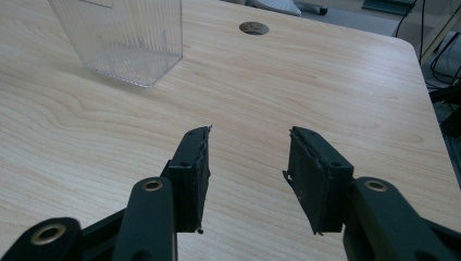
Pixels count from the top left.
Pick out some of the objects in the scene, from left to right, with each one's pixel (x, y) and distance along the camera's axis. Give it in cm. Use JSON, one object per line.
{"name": "clear plastic container", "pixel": [134, 41], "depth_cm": 22.7}
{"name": "black cable", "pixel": [436, 74], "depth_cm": 137.9}

